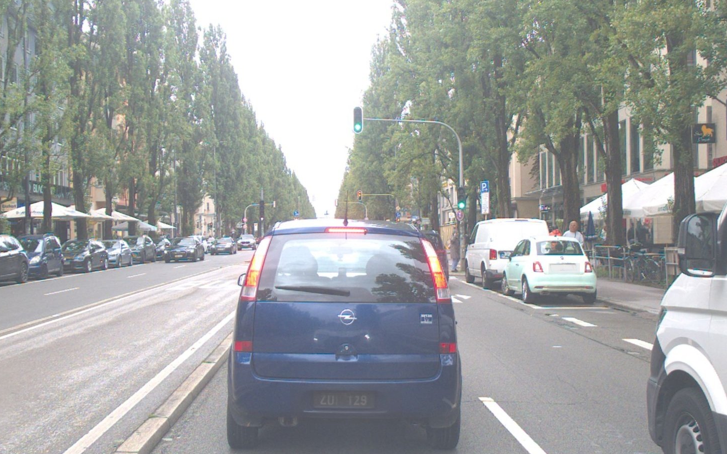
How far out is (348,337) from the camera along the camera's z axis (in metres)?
5.30

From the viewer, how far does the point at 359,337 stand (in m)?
5.35

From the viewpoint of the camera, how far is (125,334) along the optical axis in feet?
37.3

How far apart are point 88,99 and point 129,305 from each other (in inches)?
1641

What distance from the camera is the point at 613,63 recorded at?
860 inches

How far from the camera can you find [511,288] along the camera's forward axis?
20.8 meters

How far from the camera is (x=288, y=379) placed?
530cm

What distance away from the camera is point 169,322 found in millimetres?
12868

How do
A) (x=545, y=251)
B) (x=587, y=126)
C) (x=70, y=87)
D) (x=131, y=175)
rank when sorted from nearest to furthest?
(x=545, y=251), (x=587, y=126), (x=70, y=87), (x=131, y=175)

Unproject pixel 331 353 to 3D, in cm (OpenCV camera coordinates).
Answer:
(-21, 79, 526)

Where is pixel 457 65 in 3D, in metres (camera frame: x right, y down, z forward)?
(5.12, -8.40, 44.08)

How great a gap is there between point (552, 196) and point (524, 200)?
39.1 ft

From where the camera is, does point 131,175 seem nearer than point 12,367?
No

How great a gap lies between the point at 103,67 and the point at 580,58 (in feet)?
124

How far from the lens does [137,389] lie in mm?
7308

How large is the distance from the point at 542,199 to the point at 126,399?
5880cm

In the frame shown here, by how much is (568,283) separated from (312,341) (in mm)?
13954

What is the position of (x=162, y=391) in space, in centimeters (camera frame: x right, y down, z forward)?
(-182, 142, 726)

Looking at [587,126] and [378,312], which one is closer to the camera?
[378,312]

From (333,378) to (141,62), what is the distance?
59574 mm

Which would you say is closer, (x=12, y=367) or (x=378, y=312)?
(x=378, y=312)

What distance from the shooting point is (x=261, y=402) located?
5284 mm

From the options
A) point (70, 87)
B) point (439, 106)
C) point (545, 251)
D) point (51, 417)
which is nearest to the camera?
point (51, 417)
